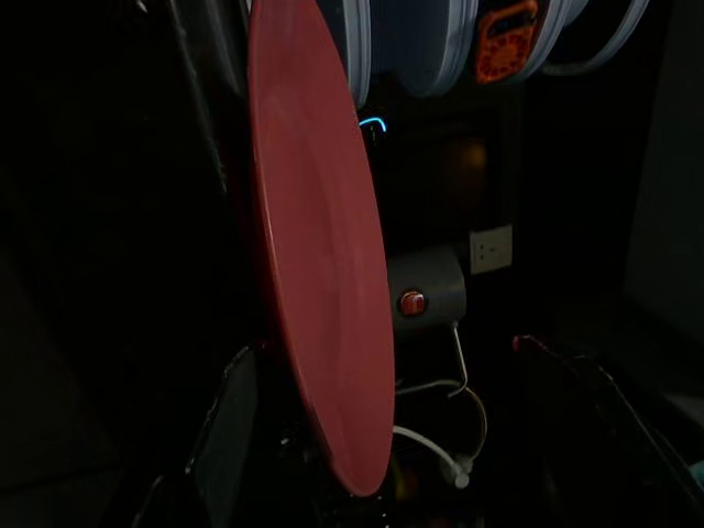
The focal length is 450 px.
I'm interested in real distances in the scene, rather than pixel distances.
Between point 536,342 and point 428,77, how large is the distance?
0.48m

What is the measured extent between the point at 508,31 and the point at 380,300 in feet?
1.09

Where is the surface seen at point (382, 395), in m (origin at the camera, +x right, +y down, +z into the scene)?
(0.016, 0.075, 0.253)

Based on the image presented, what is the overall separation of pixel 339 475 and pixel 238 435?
0.161 feet

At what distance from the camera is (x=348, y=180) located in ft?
0.93

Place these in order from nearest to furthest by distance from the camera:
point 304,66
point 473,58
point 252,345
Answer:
point 252,345
point 304,66
point 473,58

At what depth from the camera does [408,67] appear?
0.53m

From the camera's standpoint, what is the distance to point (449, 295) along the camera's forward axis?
0.69 meters

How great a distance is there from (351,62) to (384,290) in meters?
0.27

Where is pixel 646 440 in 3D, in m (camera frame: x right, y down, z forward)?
(0.046, 0.028, 0.070)

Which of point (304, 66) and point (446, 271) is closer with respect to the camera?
point (304, 66)

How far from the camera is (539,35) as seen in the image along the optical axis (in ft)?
1.55

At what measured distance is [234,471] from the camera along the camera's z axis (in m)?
0.08

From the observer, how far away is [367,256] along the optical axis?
307mm

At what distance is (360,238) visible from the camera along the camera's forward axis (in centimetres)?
30.2

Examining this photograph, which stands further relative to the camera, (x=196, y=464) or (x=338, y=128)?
(x=338, y=128)

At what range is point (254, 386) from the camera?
9.7 cm

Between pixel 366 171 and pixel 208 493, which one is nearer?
pixel 208 493

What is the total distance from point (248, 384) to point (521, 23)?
486 mm

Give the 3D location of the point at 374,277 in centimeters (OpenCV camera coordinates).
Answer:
(1.4, 1.0, 30.9)

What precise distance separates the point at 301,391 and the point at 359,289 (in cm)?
18.3

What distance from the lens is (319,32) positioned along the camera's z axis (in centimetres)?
21.4

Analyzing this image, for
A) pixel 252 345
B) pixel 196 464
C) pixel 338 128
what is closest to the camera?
pixel 196 464
